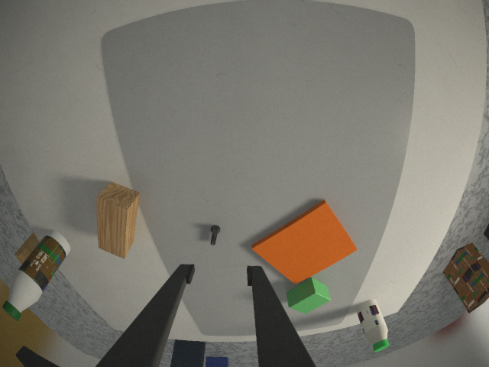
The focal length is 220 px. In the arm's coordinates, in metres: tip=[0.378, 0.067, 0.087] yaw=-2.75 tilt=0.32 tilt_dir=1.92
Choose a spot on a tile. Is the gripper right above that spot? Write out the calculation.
Tile: pixel (306, 244)
Going straight down, the gripper lands at: (230, 179)
Gap right in the image ≈ 0.091 m
Gap up in the image ≈ -0.083 m
Image right, in the arm's axes = (cos(yaw), sin(yaw)) = (cos(-2.75), sin(-2.75)) = (-0.924, -0.382)
Image up, in the arm's axes = (-sin(yaw), cos(yaw)) = (0.382, -0.924)
Move = gap right × image right + gap up × image up = 0.091 × (-0.924, -0.382) + (-0.083) × (0.382, -0.924) = (-0.116, 0.042) m
Goal = tip + move = (0.378, 0.067) + (-0.116, 0.042) = (0.262, 0.109) m
Distance to move = √((-0.116)² + 0.042²) = 0.123 m
Lined up (within 0.02 m)? 0.123 ≥ 0.02, so no
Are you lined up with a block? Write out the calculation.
Block: pixel (116, 219)
Going straight down, the gripper lands at: (230, 179)
Gap right in the image ≈ -0.120 m
Gap up in the image ≈ -0.031 m
Image right, in the arm's axes = (cos(yaw), sin(yaw)) = (cos(-2.75), sin(-2.75)) = (-0.924, -0.382)
Image up, in the arm's axes = (-sin(yaw), cos(yaw)) = (0.382, -0.924)
Move = gap right × image right + gap up × image up = -0.120 × (-0.924, -0.382) + (-0.031) × (0.382, -0.924) = (0.099, 0.074) m
Goal = tip + move = (0.378, 0.067) + (0.099, 0.074) = (0.477, 0.141) m
Distance to move = √(0.099² + 0.074²) = 0.124 m
Lined up (within 0.02 m)? 0.124 ≥ 0.02, so no
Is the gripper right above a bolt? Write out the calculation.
Bolt: pixel (215, 231)
Going straight down, the gripper lands at: (230, 179)
Gap right in the image ≈ -0.017 m
Gap up in the image ≈ -0.060 m
Image right, in the arm's axes = (cos(yaw), sin(yaw)) = (cos(-2.75), sin(-2.75)) = (-0.924, -0.382)
Image up, in the arm's axes = (-sin(yaw), cos(yaw)) = (0.382, -0.924)
Move = gap right × image right + gap up × image up = -0.017 × (-0.924, -0.382) + (-0.060) × (0.382, -0.924) = (-0.007, 0.062) m
Goal = tip + move = (0.378, 0.067) + (-0.007, 0.062) = (0.371, 0.129) m
Distance to move = √((-0.007)² + 0.062²) = 0.062 m
Lined up (within 0.02 m)? 0.062 ≥ 0.02, so no
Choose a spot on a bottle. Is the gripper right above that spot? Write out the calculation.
Bottle: pixel (36, 273)
Going straight down, the gripper lands at: (230, 179)
Gap right in the image ≈ -0.278 m
Gap up in the image ≈ -0.108 m
Image right, in the arm's axes = (cos(yaw), sin(yaw)) = (cos(-2.75), sin(-2.75)) = (-0.924, -0.382)
Image up, in the arm's axes = (-sin(yaw), cos(yaw)) = (0.382, -0.924)
Move = gap right × image right + gap up × image up = -0.278 × (-0.924, -0.382) + (-0.108) × (0.382, -0.924) = (0.216, 0.206) m
Goal = tip + move = (0.378, 0.067) + (0.216, 0.206) = (0.594, 0.273) m
Distance to move = √(0.216² + 0.206²) = 0.298 m
Lined up (within 0.02 m)? 0.298 ≥ 0.02, so no
